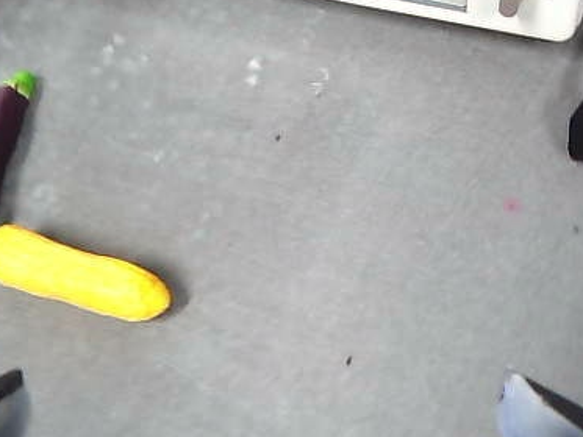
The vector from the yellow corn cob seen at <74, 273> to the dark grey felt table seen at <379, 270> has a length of 19 cm.
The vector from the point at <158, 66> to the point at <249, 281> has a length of 20 cm.
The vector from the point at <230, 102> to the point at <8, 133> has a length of 17 cm.
